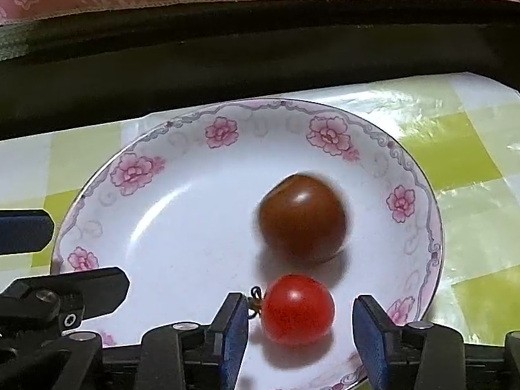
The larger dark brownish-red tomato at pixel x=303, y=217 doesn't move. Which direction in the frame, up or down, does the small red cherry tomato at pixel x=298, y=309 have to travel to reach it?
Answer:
Up
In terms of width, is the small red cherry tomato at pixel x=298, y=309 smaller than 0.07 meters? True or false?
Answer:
True
